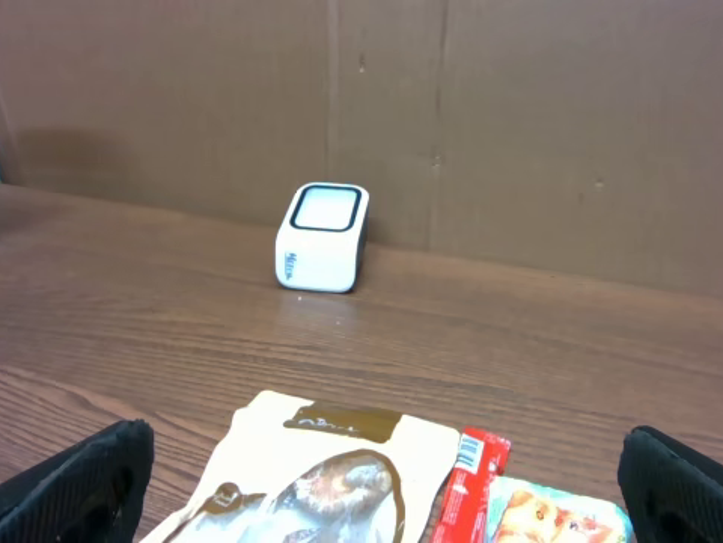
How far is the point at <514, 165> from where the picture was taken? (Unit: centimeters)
56.0 centimeters

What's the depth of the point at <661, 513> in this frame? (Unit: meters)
0.079 meters

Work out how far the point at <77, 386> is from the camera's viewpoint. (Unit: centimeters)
39.6 centimeters

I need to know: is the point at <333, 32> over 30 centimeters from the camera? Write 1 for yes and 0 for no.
1

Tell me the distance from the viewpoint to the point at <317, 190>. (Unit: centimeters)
57.9 centimeters

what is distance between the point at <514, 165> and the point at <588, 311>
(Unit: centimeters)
18.6 centimeters

